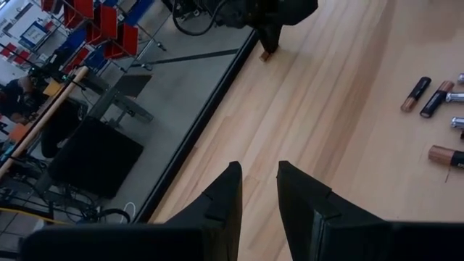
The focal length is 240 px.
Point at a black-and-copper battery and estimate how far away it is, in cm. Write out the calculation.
Position in the image: (445, 88)
Endpoints: (424, 117), (450, 81)
Span in the image = sqrt((450 - 424)^2 + (117 - 81)^2) = 44 px
True span ≈ 4.7 cm
Distance = focal length * true span / span in the image = 240 * 4.7 / 44 = 25.6 cm
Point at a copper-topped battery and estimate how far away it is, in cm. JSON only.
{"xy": [445, 156], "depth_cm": 20.7}
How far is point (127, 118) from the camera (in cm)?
311.2
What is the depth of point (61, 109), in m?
2.245
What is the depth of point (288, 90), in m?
0.386
